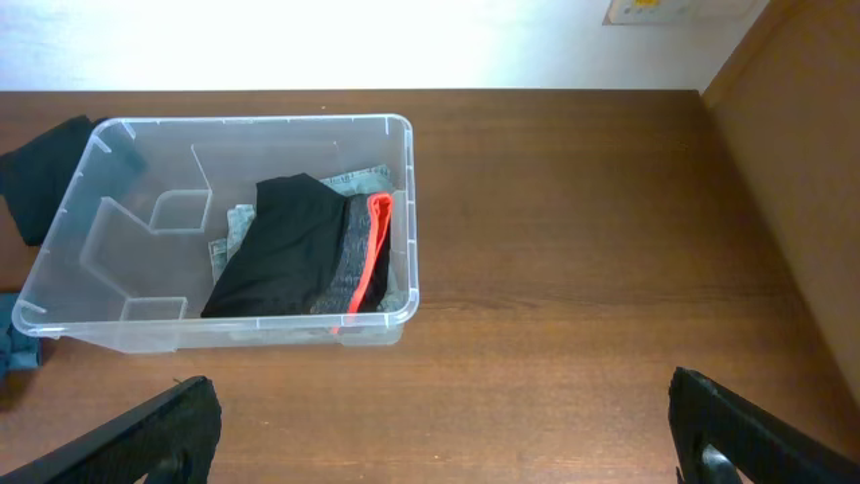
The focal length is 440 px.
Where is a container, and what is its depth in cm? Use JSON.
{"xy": [117, 288], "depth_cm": 52.6}
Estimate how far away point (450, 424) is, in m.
0.499
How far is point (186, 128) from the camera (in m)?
0.547
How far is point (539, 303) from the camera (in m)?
0.578
